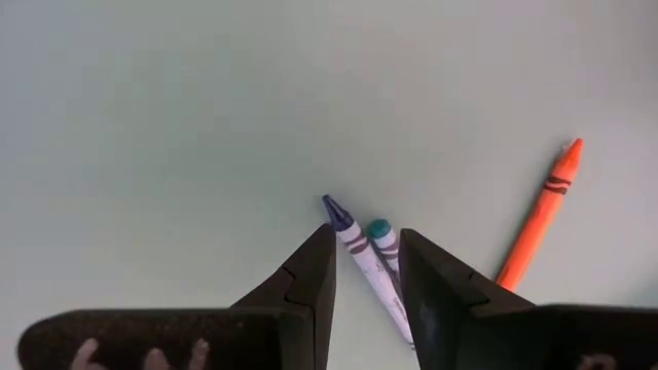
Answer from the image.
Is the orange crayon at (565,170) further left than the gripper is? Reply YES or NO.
NO
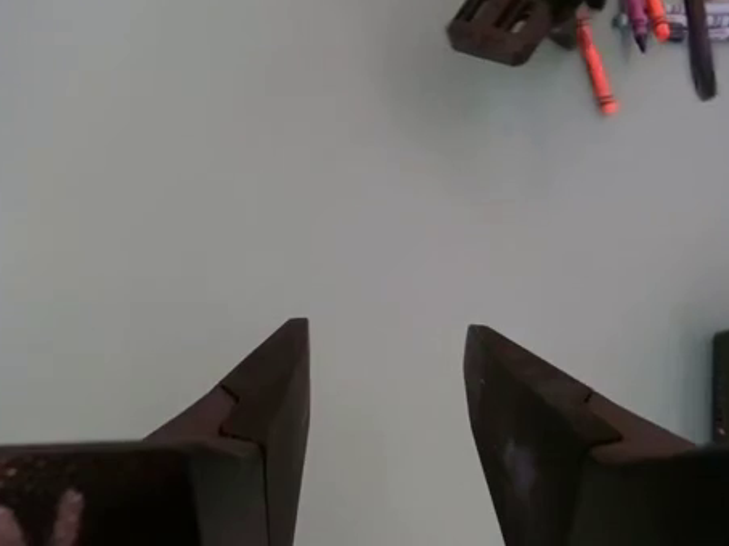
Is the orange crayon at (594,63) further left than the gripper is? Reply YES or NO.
NO
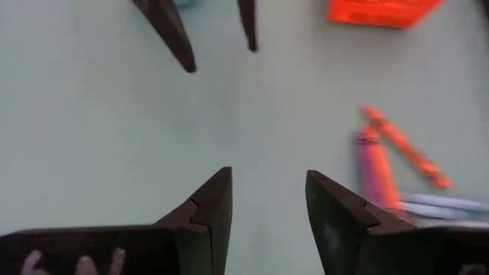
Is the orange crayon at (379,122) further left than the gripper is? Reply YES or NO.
NO
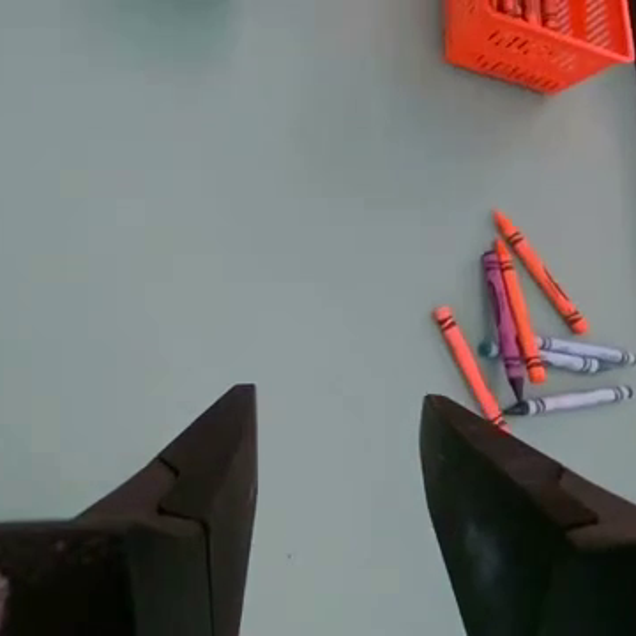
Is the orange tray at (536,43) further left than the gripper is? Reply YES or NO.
NO
